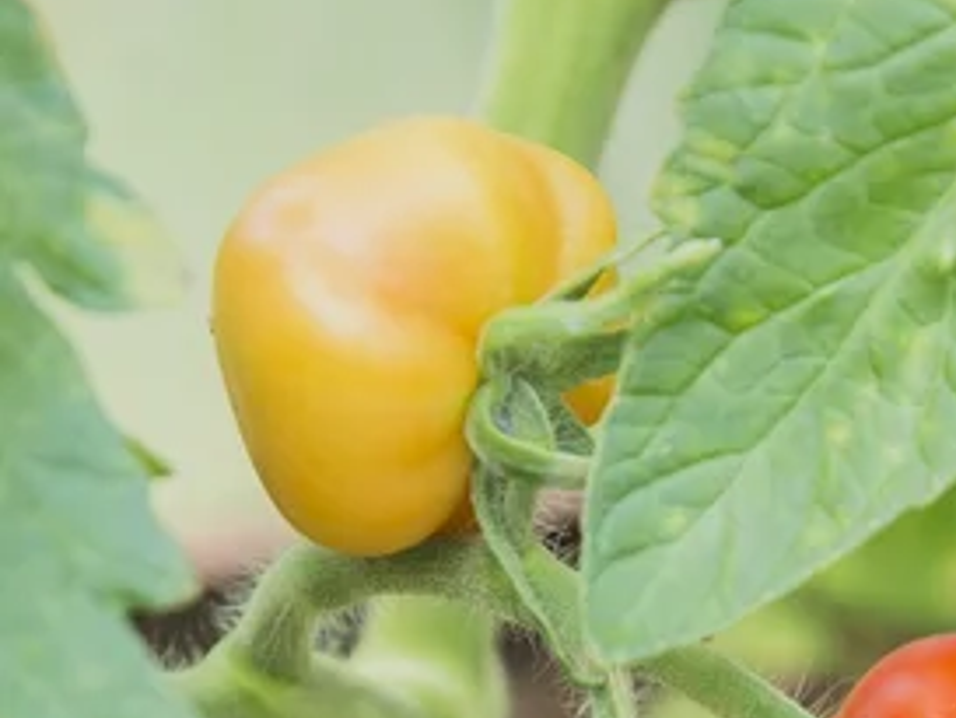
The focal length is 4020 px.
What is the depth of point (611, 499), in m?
0.47
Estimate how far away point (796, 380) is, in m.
0.48
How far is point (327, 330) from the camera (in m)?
0.48
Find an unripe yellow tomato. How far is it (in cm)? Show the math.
Position in the image: (390, 316)
Edge pixels: (285, 513), (492, 131)
Apparent size = sqrt((492 - 285)**2 + (513 - 131)**2) = 434 px
True size ~ 5.2 cm
Depth = focal length * true size / apparent size = 4020 * 5.2 / 434 = 48.2 cm
